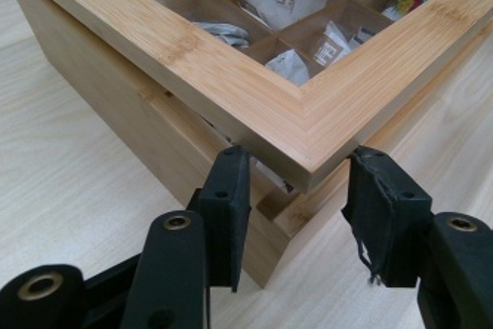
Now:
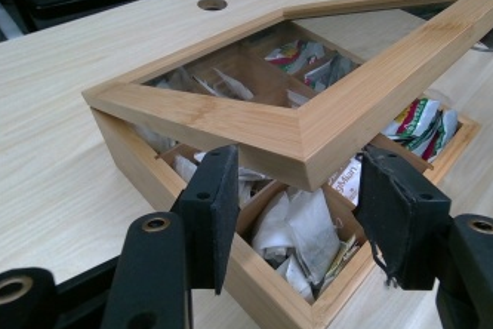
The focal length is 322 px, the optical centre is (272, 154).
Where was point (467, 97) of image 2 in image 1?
hidden
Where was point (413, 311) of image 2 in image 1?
hidden
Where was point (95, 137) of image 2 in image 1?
[23, 26]
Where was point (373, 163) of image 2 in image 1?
on the gripper
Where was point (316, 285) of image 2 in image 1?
hidden
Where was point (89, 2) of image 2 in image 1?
out of view
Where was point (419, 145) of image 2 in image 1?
hidden
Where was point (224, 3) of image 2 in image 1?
out of view
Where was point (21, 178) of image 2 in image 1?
out of view
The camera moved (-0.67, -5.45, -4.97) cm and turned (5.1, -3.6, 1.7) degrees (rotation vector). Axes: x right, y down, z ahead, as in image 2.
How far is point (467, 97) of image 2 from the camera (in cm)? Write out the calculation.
Match in image 1: hidden, so can't triangulate
Depth by eye ≈ 42.1 cm
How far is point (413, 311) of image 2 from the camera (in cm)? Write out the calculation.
Match in image 1: hidden, so can't triangulate
Depth by eye ≈ 23.8 cm
